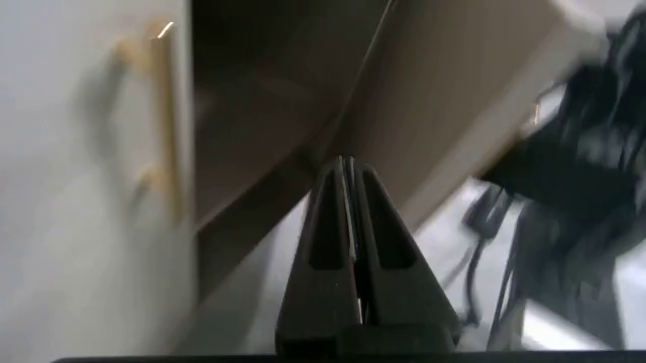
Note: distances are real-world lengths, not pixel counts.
distance between the point at (50, 303) and the point at (180, 76): 6.6in
Euclidean the point at (225, 288)–the point at (175, 274): 15.1in
distance from camera to the point at (180, 76): 6.6in
farther one between the point at (225, 288) and the point at (175, 274): the point at (225, 288)
camera depth of the point at (70, 328): 9.7in
the point at (70, 328) to the point at (339, 87) straight line: 20.4in
